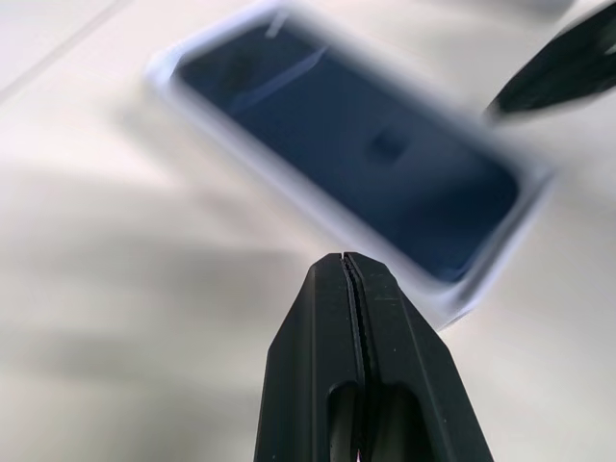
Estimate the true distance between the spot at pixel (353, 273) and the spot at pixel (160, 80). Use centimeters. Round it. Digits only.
16
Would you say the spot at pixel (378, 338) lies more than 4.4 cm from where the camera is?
yep
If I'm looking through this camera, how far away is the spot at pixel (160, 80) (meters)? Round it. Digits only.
0.19
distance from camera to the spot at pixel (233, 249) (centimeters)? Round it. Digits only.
15
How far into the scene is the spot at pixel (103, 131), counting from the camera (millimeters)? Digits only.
173
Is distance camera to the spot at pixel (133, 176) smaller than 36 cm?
yep
